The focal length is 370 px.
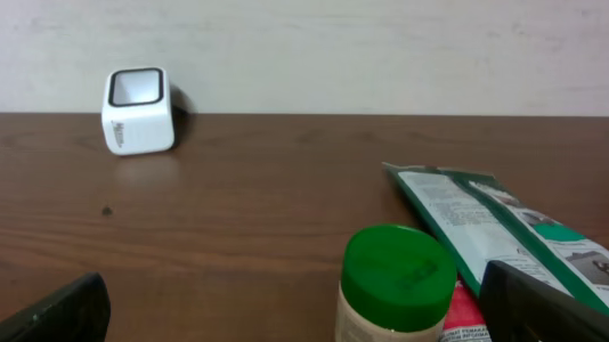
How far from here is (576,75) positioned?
577 millimetres

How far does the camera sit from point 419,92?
23.28 inches

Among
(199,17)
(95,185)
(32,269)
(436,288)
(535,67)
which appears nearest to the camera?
(436,288)

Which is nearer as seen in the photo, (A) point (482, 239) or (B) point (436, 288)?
(B) point (436, 288)

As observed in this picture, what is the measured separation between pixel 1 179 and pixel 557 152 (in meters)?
0.72

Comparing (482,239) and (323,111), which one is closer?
(482,239)

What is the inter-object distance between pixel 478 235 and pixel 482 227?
0.01 metres

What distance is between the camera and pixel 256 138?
0.54 meters

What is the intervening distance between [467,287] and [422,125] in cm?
35.6

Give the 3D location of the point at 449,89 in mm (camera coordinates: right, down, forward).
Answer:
(227, -128, 588)

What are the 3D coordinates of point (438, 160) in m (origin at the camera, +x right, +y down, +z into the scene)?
(0.174, -0.014, 0.492)

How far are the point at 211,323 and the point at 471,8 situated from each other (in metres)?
0.52

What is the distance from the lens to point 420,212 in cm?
34.2

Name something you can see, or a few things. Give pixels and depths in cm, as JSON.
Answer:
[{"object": "scanner", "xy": [137, 110], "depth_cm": 46.5}, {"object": "jar", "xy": [396, 298], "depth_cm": 20.0}]

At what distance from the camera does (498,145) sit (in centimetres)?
52.8

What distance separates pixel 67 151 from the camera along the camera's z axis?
1.638 ft

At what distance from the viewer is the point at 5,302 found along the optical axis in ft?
0.94

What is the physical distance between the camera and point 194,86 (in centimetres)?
58.7
